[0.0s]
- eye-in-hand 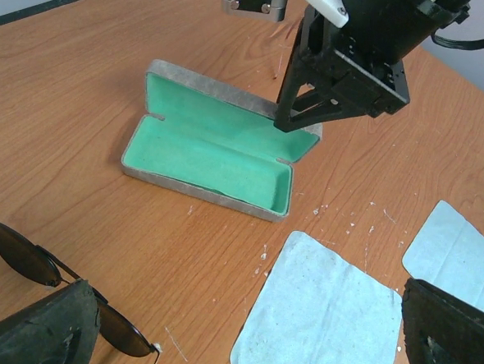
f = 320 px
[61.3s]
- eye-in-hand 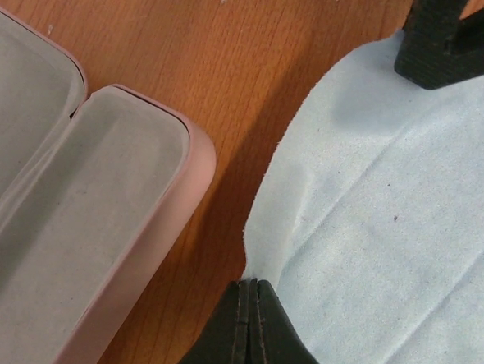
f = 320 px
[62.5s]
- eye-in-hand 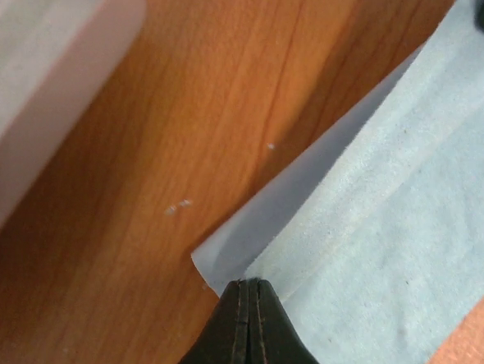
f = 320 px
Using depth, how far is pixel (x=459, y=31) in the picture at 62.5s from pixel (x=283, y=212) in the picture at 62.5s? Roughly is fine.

The segment joining pixel (x=459, y=31) in the picture at 62.5s and pixel (x=283, y=212) in the picture at 62.5s has a length of 3 inches.

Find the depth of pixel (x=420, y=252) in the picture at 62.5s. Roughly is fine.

Judging by eye, pixel (x=420, y=252) in the picture at 62.5s is 4 inches from the camera.

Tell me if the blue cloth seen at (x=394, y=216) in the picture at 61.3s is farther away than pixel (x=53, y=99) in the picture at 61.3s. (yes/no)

no

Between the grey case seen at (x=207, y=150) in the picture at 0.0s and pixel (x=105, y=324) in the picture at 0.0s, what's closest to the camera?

Out of the grey case seen at (x=207, y=150) in the picture at 0.0s and pixel (x=105, y=324) in the picture at 0.0s, closest to the camera is pixel (x=105, y=324) in the picture at 0.0s.

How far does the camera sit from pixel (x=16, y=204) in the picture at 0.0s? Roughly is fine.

Looking through the camera, pixel (x=16, y=204) in the picture at 0.0s is about 10 inches away.

